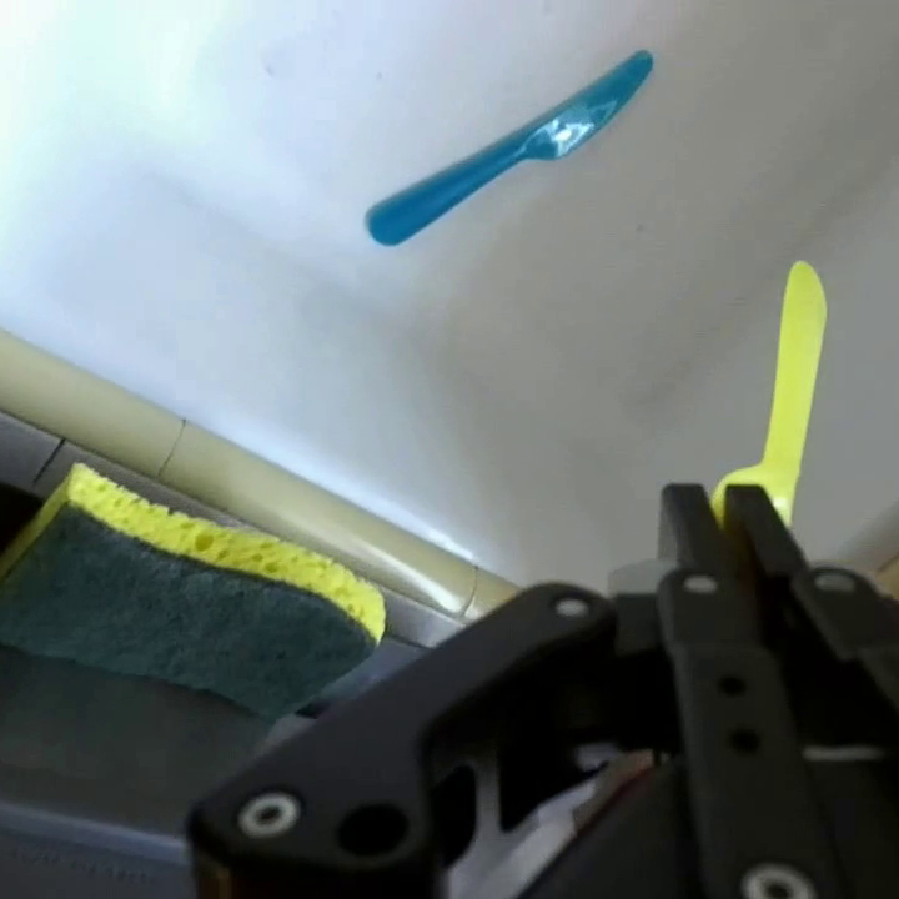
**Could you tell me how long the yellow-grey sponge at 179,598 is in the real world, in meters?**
0.117 m.

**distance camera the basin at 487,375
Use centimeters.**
55.8 cm.

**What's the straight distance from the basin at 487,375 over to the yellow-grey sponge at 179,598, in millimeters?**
288 mm.

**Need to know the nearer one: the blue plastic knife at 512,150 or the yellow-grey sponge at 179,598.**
The yellow-grey sponge.

